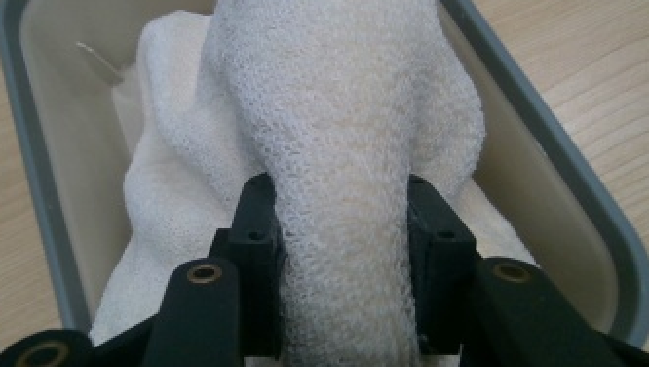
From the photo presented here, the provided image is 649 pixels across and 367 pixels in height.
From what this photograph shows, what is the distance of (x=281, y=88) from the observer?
93mm

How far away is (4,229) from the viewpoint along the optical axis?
0.257 metres

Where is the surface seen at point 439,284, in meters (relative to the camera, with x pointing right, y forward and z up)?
(0.021, 0.080, -0.019)

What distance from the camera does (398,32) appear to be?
0.100 metres

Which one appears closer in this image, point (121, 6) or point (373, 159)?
point (373, 159)

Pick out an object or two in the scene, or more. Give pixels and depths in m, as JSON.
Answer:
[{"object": "cloth", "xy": [343, 192], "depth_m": 0.088}]

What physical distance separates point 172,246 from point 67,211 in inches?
2.77

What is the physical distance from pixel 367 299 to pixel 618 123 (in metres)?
0.232

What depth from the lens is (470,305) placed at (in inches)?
2.97

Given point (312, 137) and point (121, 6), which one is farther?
point (121, 6)

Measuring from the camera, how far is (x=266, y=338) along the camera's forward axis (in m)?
0.080

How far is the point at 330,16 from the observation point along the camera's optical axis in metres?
0.095

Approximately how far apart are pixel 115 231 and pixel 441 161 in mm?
164

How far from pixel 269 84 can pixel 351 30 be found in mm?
22

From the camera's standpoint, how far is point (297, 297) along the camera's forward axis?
0.281ft

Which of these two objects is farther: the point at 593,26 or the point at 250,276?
the point at 593,26

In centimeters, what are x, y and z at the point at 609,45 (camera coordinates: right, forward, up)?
(16.7, 26.1, 8.1)

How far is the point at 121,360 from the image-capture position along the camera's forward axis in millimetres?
63
